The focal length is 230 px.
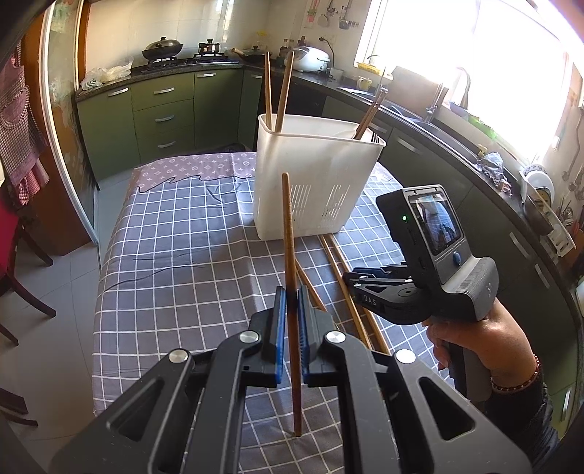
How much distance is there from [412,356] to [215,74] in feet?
5.976

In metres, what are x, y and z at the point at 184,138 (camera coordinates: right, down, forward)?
(-0.840, -0.795, 1.515)

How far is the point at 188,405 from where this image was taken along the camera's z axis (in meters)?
0.054

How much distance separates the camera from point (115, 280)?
220 mm

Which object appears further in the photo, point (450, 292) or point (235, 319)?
point (235, 319)

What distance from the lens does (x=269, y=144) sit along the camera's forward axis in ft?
0.658

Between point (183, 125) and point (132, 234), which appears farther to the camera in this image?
point (183, 125)

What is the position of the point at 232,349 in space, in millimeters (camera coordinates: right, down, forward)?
(-21, 40, 72)

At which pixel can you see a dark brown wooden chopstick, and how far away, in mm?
[288,233], 130 mm

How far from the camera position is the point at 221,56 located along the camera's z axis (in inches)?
51.83

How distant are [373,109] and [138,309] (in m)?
0.379

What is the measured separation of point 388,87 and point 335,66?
1.707 ft

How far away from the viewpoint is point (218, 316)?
22.7 cm

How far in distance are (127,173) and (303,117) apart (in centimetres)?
175.3

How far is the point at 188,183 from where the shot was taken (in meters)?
0.365

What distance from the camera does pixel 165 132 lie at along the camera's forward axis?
1362 millimetres

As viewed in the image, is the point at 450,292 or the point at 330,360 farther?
the point at 450,292

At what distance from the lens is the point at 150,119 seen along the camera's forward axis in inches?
47.34
